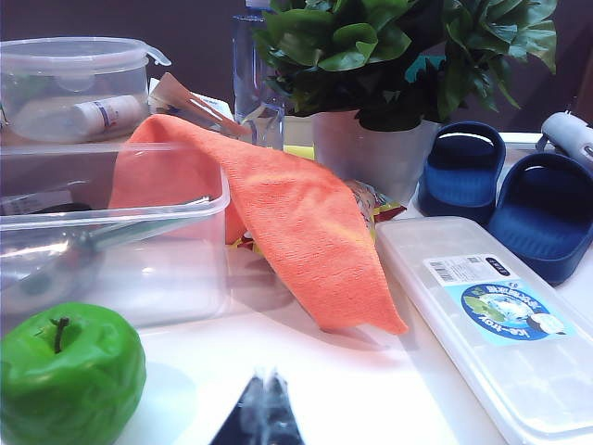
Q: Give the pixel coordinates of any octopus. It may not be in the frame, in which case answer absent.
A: absent
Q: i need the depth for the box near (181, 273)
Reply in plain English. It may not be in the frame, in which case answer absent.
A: The box near (181, 273) appears at a camera distance of 0.315 metres.
